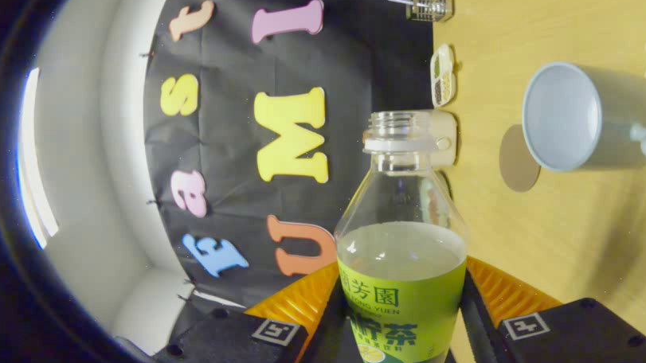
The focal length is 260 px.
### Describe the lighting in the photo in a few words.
Bright indoor lighting

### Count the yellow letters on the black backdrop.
There are two yellow letters.

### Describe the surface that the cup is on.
The cup is on a light yellowish-tan tabletop.

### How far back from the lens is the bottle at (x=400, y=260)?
Approx. 3.9 inches.

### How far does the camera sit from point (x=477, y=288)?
Approx. 3.7 inches.

